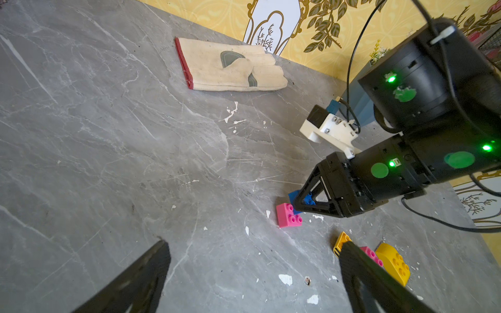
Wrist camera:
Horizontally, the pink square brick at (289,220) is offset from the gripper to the right.
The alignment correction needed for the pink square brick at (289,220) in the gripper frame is 5.7 cm right and 11.6 cm down.
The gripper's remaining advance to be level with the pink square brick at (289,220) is 12.9 cm.
